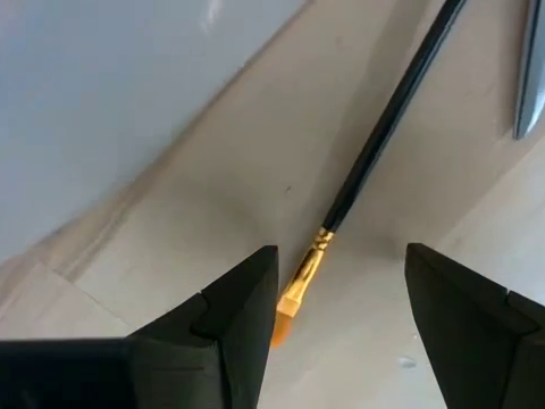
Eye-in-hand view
**Question:** State whether the scissor blade located at (544, 57) appears left or right of the gripper.
a) right
b) left
**Answer:** a

**Question:** Quick one: fingertip distance to the thin dark brush located at (379, 135)?
a) 20 millimetres
b) 38 millimetres
**Answer:** b

**Question:** From the tips of the fingers, how far forward along the approach axis is the scissor blade located at (544, 57)? (Unit: mm) No need to be exact.
**Answer:** 9 millimetres

